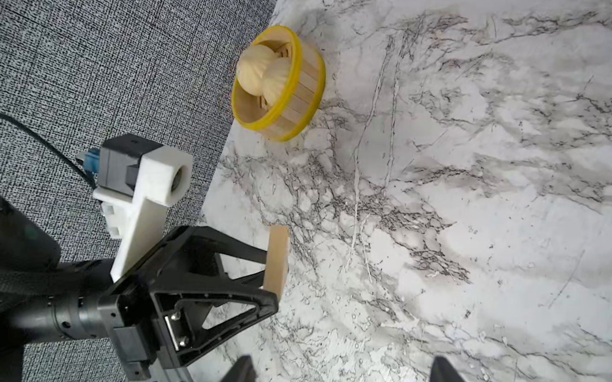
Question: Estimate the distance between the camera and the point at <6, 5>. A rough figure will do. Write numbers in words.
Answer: Five hundred fourteen millimetres

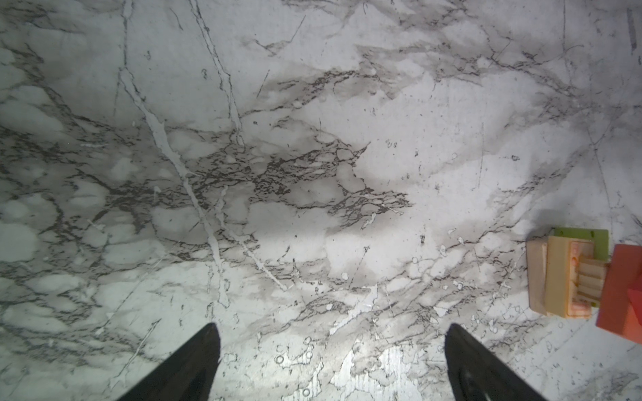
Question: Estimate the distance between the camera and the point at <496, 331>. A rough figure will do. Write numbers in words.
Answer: One hundred ninety-one millimetres

